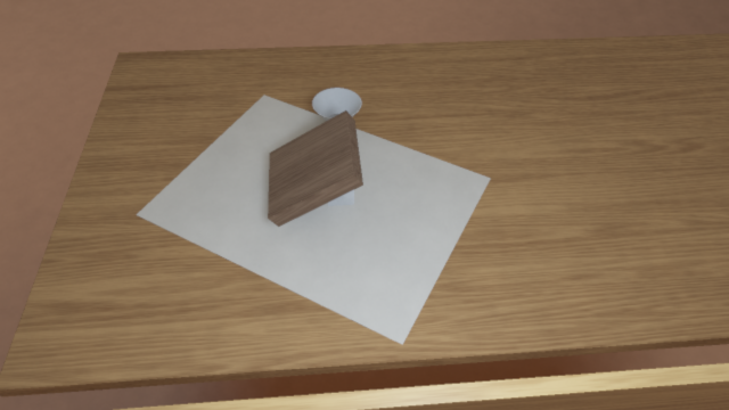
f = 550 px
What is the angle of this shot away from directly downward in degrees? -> 41
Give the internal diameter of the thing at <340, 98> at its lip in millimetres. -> 104
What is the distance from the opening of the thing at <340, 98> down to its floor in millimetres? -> 48
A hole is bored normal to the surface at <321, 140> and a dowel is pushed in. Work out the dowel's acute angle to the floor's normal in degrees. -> 33
